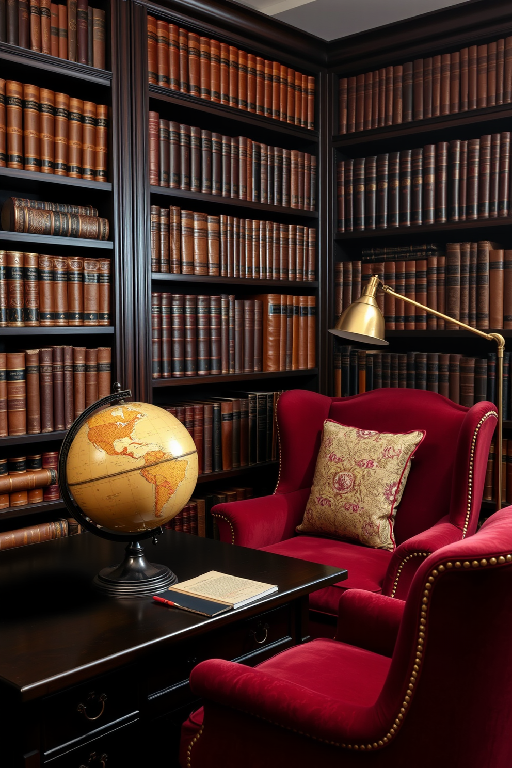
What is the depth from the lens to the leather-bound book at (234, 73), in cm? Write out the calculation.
Opposite edges: (233, 46), (233, 106)
True size across the line of sight ≈ 28.2 cm
Size in pixels = 106 − 46 = 60 px
Focal length ≈ 750 px
Distance from the camera = focal length × true size / size in pixels = 750 × 28.2 / 60 = 352.5 cm
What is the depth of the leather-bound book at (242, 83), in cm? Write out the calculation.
Opposite edges: (242, 50), (242, 109)
True size across the line of sight ≈ 27.7 cm
Size in pixels = 109 − 50 = 59 px
Distance from the camera = focal length × true size / size in pixels = 750 × 27.7 / 59 = 352.1 cm
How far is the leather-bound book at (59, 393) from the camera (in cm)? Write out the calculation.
Opposite edges: (57, 346), (59, 430)
True size across the line of sight ≈ 33.2 cm
Size in pixels = √((59 − 57)² + (430 − 346)²) = 84 px
Distance from the camera = focal length × true size / size in pixels = 750 × 33.2 / 84 = 296.4 cm
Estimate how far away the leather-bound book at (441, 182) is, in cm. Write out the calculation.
Opposite edges: (441, 141), (440, 222)
True size across the line of sight ≈ 38.7 cm
Size in pixels = √((441 − 440)² + (222 − 141)²) = 81 px
Distance from the camera = focal length × true size / size in pixels = 750 × 38.7 / 81 = 358.3 cm
